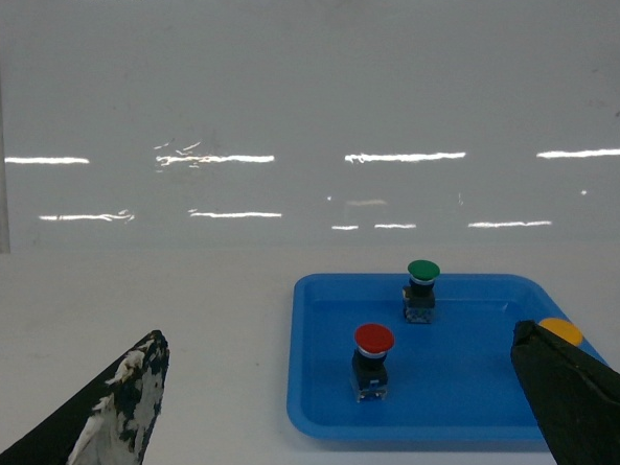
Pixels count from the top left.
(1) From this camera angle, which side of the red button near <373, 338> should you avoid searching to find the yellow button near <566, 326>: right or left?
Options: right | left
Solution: left
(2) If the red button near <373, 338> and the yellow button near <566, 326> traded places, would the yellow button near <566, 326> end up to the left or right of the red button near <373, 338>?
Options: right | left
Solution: left
